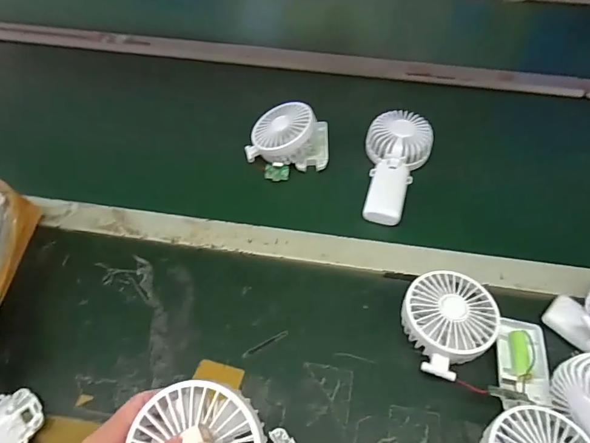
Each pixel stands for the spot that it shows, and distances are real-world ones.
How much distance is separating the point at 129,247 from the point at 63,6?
1364 mm

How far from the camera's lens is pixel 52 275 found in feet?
1.530

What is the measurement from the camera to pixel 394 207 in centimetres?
50.8

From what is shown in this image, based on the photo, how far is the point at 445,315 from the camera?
0.400 metres

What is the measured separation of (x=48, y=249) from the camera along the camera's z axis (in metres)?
0.484

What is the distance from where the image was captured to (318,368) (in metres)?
0.408

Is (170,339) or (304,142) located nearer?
(170,339)

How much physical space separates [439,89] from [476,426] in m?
0.535

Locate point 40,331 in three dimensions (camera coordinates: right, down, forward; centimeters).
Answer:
(-26.0, 11.2, 42.7)

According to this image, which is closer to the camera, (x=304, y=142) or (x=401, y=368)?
(x=401, y=368)

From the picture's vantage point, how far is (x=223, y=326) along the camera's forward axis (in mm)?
433

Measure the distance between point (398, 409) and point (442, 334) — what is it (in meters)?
0.081

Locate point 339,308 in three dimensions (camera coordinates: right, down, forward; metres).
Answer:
(0.048, 0.092, 0.442)

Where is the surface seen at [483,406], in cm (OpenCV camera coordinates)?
(17.4, 17.1, 38.5)

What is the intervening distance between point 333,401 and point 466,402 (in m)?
0.124

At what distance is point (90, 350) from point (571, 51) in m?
1.168

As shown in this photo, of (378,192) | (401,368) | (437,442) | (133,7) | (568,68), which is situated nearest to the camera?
(437,442)

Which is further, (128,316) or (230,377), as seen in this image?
(128,316)

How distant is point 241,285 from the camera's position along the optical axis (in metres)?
0.461

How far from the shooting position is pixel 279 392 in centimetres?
39.3

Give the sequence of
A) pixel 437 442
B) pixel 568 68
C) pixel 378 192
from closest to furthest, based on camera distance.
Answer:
pixel 437 442 < pixel 378 192 < pixel 568 68

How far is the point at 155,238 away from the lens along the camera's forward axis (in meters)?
0.494

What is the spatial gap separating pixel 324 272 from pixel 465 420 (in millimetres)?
195
